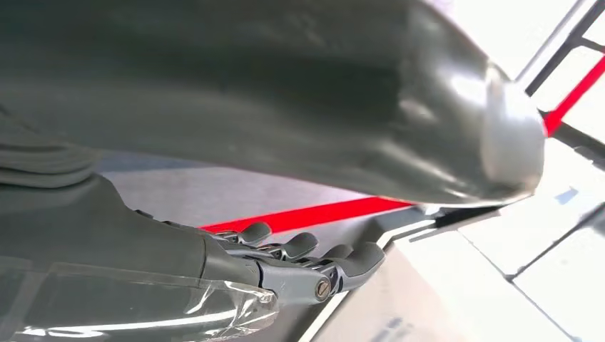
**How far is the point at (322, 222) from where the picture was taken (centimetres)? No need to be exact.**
81 cm

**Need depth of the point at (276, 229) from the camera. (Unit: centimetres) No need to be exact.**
74 cm

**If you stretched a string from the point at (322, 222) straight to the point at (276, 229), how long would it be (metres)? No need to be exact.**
0.13 m

